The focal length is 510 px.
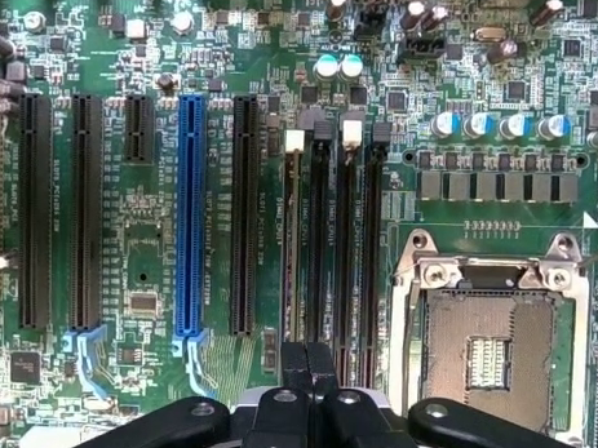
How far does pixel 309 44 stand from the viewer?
19.5 centimetres

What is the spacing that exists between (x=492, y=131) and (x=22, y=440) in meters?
0.217

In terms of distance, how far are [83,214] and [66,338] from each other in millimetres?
46

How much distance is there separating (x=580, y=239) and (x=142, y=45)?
18.6 cm

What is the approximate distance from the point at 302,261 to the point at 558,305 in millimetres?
99

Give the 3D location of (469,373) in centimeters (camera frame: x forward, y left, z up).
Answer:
(20.2, -6.6, -5.8)

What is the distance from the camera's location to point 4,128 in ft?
0.623

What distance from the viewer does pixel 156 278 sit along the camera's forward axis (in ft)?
0.647

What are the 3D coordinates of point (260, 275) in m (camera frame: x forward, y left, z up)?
(0.199, 0.015, -0.020)

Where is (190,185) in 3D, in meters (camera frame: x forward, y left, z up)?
(0.188, 0.041, 0.015)

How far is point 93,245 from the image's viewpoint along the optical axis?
7.57 inches

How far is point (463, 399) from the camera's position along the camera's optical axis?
20.1 centimetres

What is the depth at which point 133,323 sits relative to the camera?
197 millimetres

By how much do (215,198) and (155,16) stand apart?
0.245 feet

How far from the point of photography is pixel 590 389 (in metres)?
0.206

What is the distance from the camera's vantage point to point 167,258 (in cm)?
19.7

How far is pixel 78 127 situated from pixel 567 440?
223mm

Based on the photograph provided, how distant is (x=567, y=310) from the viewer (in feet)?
0.668
